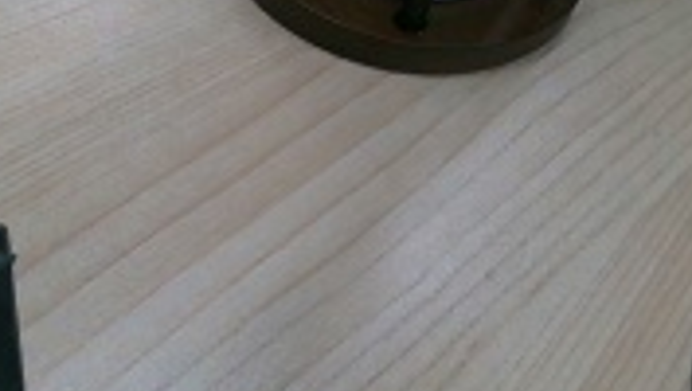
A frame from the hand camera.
**Quick sanity check: the point at 385,326 more than 10 centimetres out from the camera? Answer yes or no.**
Yes.

**the depth at the point at 41,146? Answer in cm.**
19.0

**Distance, the point at 365,181 to the point at 439,21? Answer in cm.**
5.1

**Please determine whether the point at 263,275 is closer to the camera than the point at 439,21. Answer yes or no.**
Yes.

**which of the point at 369,349 and the point at 365,138 does the camera see from farther away**
point at 365,138

**What is the direct line distance between the point at 385,326 and the point at 41,146? Answer in cm.**
8.8

**Need depth of the point at 365,181 from the camera. Answer in cm.**
20.3

